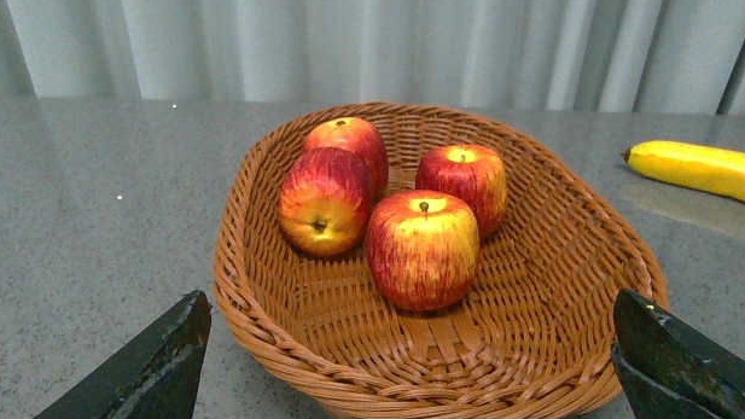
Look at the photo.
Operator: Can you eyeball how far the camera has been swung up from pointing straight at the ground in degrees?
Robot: 59 deg
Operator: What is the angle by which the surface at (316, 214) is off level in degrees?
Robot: 90 deg
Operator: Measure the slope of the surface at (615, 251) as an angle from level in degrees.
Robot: 64 deg
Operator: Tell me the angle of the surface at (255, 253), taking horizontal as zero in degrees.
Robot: 68 deg
